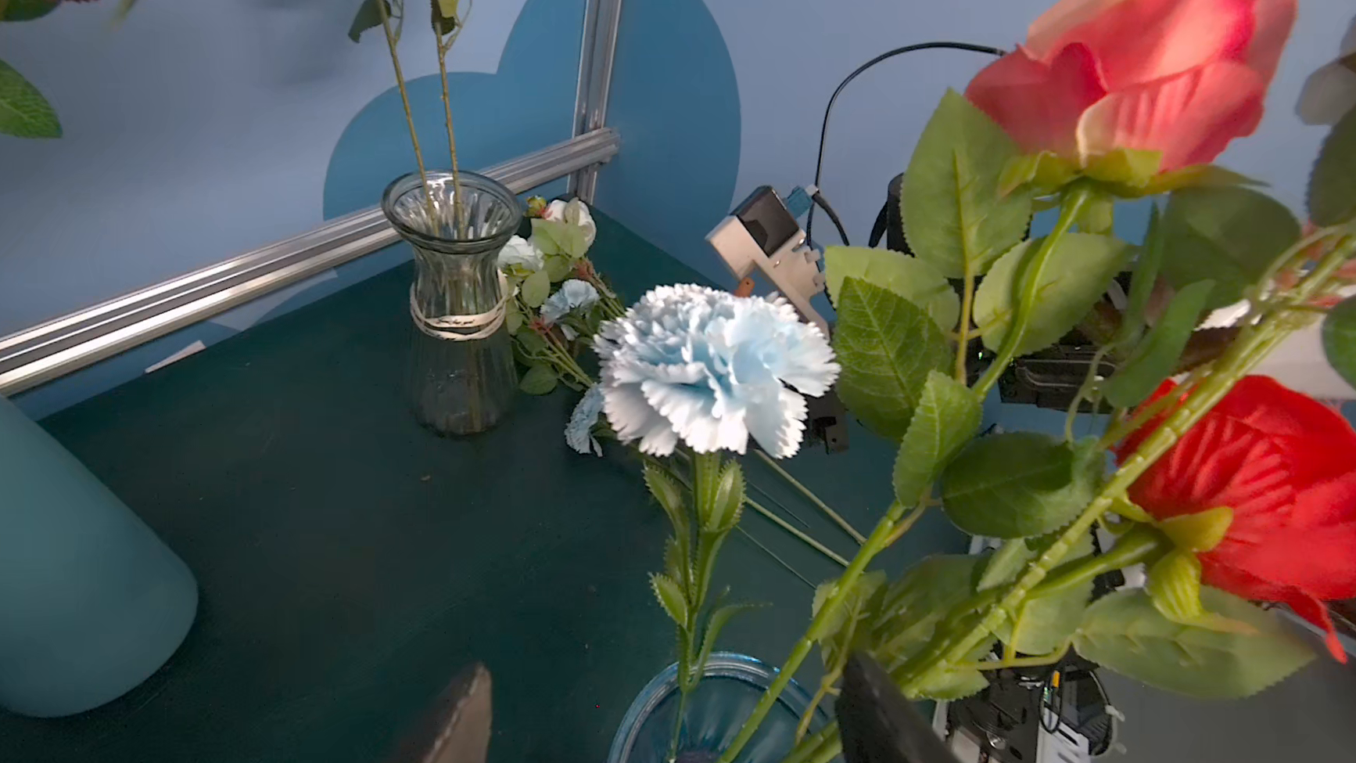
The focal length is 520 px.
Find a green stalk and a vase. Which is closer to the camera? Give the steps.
Green stalk: at (818, 622), depth: about 22.0 cm
Vase: at (458, 221), depth: about 39.9 cm
Compare the depths: 22.0 < 39.9
Answer: green stalk
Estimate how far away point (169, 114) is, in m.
0.39
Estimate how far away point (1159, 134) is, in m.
0.15
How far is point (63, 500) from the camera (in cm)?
24.5
